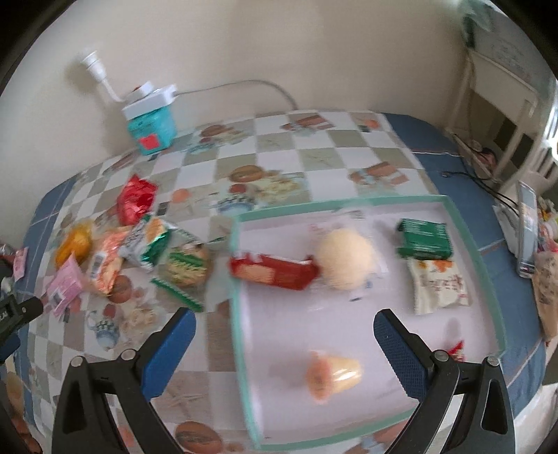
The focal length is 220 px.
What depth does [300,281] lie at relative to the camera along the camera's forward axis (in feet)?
0.567

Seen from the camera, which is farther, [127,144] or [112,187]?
[127,144]

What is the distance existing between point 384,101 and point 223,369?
0.595m

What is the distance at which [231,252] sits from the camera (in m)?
0.201

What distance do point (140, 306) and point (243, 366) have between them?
5.74 inches

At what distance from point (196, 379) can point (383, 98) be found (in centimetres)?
61.8

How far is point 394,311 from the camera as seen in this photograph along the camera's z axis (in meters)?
0.191

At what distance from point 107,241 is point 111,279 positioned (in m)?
0.050

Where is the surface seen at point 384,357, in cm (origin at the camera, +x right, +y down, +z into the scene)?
(9.7, 10.6, 16.9)

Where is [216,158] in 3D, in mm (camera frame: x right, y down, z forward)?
(-111, -147, 326)

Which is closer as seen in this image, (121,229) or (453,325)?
(453,325)

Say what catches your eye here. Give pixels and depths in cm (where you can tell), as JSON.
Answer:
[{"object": "green-rimmed tray", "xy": [485, 280]}, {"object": "red biscuit packet", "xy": [275, 270], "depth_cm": 17.6}, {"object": "white packet", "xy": [437, 286], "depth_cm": 18.0}, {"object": "jelly cup", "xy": [334, 375], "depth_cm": 13.3}, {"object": "stand", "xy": [526, 234]}, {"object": "small red candy", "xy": [456, 349]}]

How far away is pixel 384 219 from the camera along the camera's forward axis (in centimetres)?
24.6

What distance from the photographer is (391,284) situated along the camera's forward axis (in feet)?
0.673

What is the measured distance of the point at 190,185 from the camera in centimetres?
29.4

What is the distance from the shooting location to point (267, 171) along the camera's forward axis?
0.300 meters

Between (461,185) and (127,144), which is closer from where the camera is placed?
(461,185)

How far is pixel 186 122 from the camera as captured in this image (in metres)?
0.382
